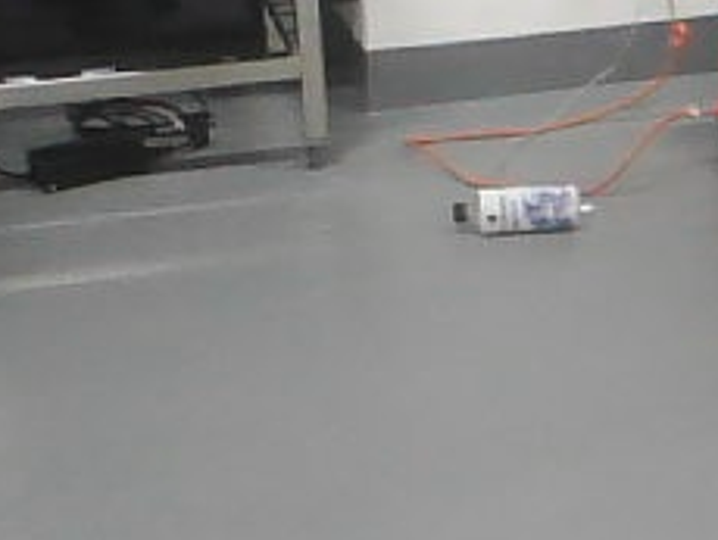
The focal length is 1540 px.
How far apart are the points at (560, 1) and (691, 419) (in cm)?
116.8
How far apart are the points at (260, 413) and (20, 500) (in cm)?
29.6
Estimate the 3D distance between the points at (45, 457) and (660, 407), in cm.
71.4
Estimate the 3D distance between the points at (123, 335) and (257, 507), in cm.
43.3
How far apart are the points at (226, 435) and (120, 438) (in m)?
0.129
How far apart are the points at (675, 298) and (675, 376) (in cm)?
18.4
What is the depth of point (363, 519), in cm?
164.7
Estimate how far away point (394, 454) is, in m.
1.768
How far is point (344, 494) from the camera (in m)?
1.690
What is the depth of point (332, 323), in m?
2.009
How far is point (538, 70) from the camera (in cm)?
280.8
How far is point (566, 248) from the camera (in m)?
2.236
